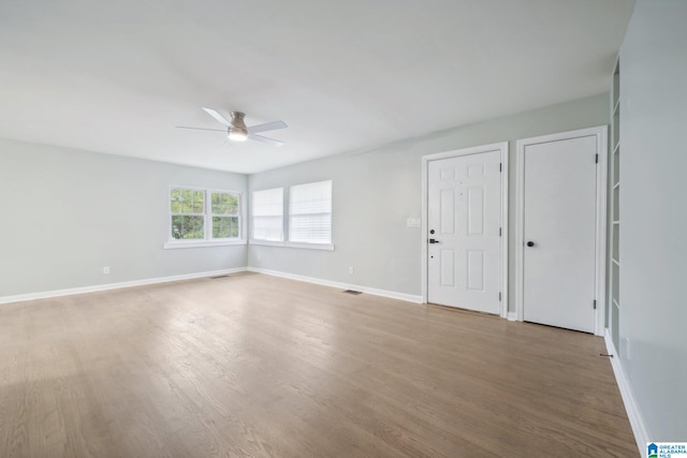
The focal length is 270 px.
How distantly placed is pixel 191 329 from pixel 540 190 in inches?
173

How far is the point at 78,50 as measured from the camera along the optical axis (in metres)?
2.13

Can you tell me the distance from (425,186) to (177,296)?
4.47 metres

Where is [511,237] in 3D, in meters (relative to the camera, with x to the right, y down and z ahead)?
(2.11, 0.11, 3.41)

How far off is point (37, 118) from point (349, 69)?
13.4 feet

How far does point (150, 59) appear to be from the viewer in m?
2.24

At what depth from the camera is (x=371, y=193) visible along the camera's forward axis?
4805mm

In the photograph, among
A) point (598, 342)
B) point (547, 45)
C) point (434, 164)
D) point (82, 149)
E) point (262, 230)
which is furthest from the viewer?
point (262, 230)

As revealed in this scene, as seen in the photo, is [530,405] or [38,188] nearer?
[530,405]

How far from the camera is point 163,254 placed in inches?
230

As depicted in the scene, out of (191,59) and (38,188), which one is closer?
(191,59)

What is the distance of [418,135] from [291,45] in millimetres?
2621

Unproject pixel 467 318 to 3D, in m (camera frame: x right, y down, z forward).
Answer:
(1.59, 1.14, 3.49)

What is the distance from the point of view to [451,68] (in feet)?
7.86

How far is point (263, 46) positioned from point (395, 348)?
2864 millimetres

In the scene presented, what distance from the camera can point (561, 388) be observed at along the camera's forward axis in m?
1.97

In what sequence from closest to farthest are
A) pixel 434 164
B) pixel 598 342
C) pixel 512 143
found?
pixel 598 342 → pixel 512 143 → pixel 434 164

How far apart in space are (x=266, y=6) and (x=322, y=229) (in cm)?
416

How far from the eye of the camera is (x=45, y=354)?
8.32 ft

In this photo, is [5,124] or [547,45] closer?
[547,45]

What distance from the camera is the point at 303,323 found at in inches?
132

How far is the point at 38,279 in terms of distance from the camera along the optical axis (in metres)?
4.51

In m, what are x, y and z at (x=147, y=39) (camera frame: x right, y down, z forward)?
(-1.44, -1.39, 1.99)
